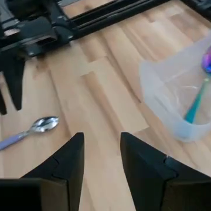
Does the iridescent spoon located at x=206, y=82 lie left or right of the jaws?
I'd say right.
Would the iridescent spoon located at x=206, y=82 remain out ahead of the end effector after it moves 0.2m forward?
Yes
